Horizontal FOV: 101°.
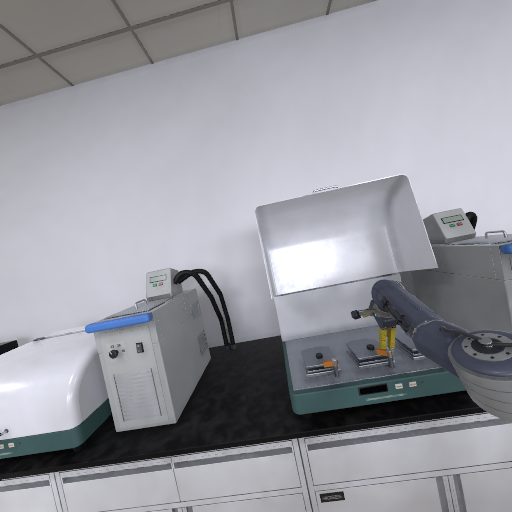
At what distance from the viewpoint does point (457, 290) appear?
0.90 metres

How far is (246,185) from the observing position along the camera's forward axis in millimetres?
1429

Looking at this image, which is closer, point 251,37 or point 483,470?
point 483,470

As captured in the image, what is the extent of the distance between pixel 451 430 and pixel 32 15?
255.3cm

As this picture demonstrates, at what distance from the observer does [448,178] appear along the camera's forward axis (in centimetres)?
134.4

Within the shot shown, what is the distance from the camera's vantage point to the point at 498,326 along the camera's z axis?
76.1cm

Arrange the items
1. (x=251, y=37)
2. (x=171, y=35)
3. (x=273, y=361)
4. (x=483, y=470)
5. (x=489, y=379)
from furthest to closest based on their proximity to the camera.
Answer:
(x=251, y=37) → (x=171, y=35) → (x=273, y=361) → (x=483, y=470) → (x=489, y=379)

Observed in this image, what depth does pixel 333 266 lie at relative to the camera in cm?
107.3

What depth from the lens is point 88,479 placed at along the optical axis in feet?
2.49

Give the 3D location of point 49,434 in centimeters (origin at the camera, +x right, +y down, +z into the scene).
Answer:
(-75.1, 64.9, 76.0)

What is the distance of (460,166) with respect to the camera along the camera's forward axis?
52.65 inches

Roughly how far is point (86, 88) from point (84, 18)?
45.6cm

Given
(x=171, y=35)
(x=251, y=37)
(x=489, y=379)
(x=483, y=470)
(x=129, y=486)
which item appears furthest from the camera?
(x=251, y=37)

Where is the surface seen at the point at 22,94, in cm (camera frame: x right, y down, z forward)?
(-164.5, -113.8, 147.4)

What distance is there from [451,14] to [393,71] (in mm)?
475

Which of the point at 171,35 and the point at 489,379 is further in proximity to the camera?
the point at 171,35

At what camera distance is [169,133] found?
4.760 feet

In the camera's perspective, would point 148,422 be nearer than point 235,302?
Yes

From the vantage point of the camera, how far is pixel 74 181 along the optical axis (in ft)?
4.95

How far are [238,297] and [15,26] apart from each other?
1.92 meters

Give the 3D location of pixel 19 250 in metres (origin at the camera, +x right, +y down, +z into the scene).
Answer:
(-1.757, -0.041, 1.553)

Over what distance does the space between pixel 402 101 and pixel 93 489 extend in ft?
8.09

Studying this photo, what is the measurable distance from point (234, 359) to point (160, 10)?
2015 millimetres
